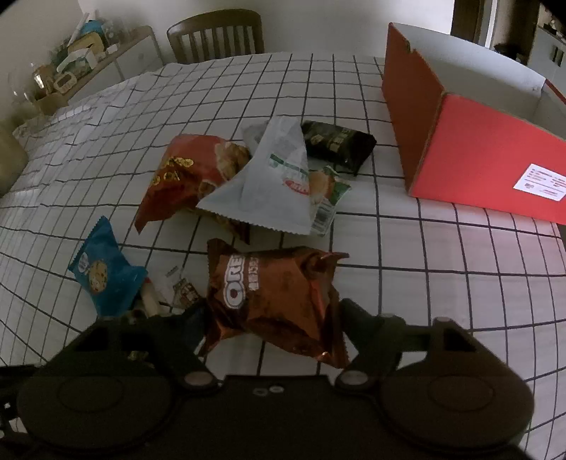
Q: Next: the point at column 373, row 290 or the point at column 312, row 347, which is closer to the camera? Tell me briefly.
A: The point at column 312, row 347.
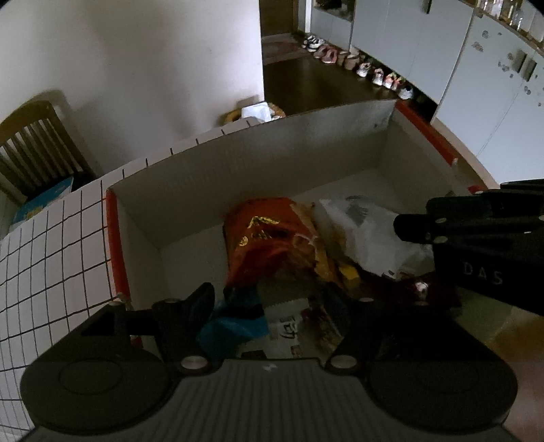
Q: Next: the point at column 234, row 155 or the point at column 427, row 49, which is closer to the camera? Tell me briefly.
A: The point at column 234, row 155.
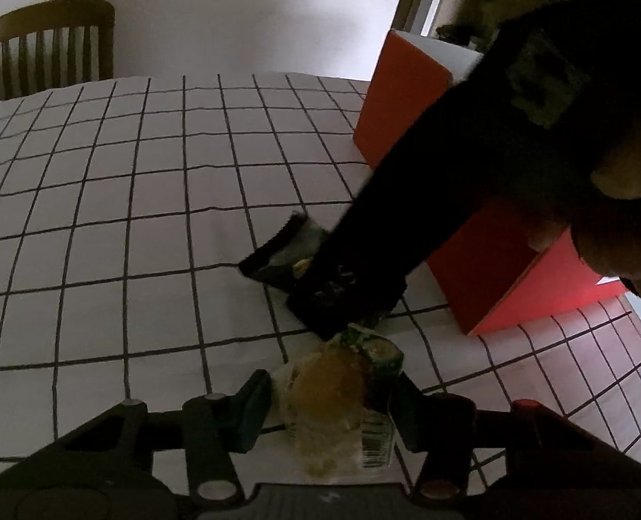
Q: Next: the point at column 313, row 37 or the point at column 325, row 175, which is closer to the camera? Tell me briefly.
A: The point at column 325, row 175.
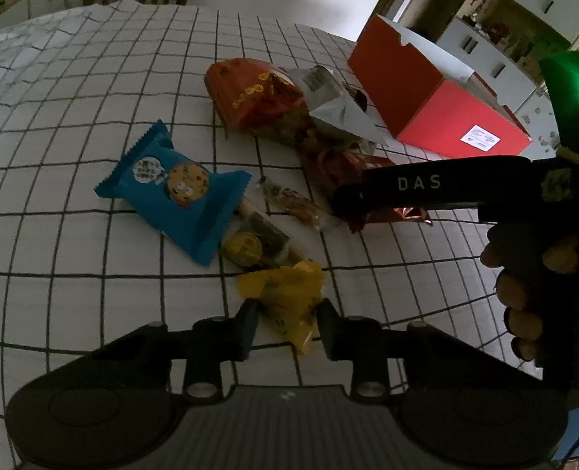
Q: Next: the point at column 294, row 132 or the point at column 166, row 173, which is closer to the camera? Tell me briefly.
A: The point at column 166, row 173.
